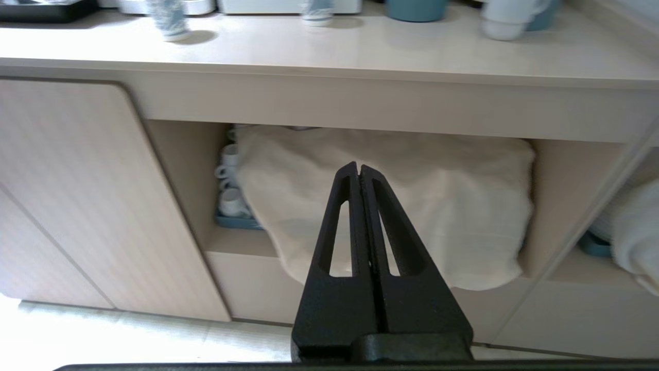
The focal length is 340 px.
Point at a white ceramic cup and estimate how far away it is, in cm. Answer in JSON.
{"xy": [234, 209], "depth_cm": 87.8}
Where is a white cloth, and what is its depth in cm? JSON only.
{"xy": [456, 175], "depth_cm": 73.8}
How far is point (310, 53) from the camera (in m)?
0.524
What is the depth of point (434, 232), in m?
0.771
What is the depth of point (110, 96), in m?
0.552
